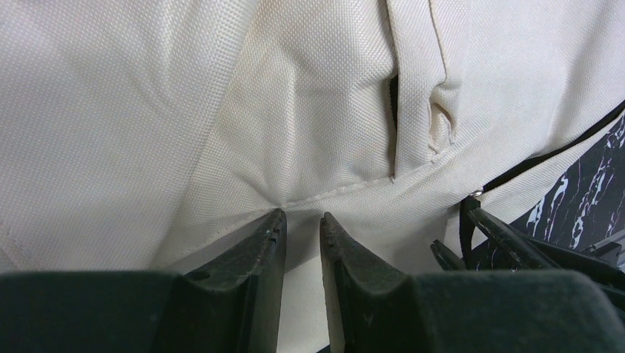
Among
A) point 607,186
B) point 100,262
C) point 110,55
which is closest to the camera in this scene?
point 110,55

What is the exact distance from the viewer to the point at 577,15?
6.28 inches

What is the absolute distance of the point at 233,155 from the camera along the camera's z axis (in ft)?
0.38

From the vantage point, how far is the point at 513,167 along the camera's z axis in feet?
0.57

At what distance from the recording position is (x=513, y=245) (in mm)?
134

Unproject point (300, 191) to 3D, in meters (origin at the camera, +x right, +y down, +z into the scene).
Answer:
(-0.005, 0.006, 0.132)

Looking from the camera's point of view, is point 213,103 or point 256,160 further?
point 256,160

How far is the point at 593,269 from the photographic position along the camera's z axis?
0.15m

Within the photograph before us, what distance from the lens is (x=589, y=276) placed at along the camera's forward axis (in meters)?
0.15

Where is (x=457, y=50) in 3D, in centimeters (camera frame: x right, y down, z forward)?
(5.3, -4.6, 11.7)

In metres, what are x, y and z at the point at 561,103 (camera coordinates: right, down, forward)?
(0.134, -0.040, 0.174)

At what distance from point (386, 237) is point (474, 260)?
0.05m

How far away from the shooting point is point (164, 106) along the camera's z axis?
91 millimetres

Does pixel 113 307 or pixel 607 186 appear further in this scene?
pixel 607 186

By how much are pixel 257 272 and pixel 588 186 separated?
1.383ft

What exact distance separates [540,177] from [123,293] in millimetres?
213

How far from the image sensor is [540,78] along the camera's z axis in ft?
0.53

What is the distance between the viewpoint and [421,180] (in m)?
0.15

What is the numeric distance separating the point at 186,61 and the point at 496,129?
0.14m

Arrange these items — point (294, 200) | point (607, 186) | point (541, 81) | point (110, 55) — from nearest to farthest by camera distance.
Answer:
point (110, 55) → point (294, 200) → point (541, 81) → point (607, 186)

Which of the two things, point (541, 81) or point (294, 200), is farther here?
point (541, 81)

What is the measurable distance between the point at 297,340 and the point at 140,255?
97 mm

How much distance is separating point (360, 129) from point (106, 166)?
8.4 centimetres
